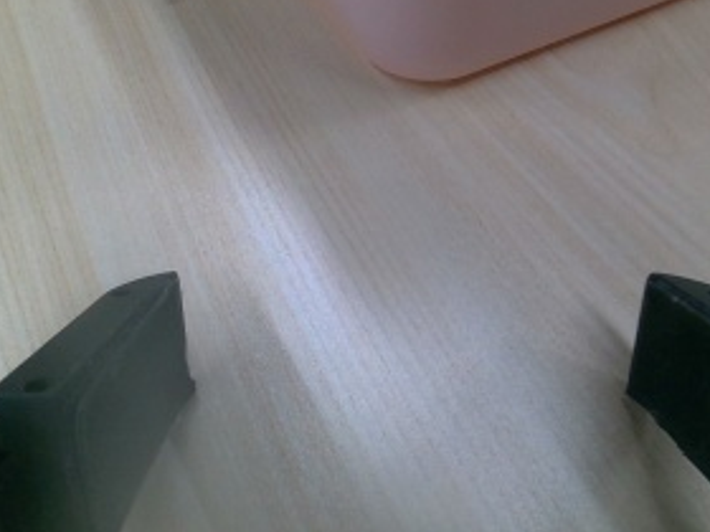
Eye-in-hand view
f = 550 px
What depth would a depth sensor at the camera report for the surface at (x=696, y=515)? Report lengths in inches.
4.1in.
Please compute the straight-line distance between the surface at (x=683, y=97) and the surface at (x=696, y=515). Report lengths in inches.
4.8in.
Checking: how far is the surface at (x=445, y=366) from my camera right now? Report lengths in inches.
5.0in.
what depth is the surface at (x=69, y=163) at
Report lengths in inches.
6.3in.
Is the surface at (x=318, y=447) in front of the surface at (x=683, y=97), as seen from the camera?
Yep.
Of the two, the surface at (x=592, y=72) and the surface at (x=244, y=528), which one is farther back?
The surface at (x=592, y=72).
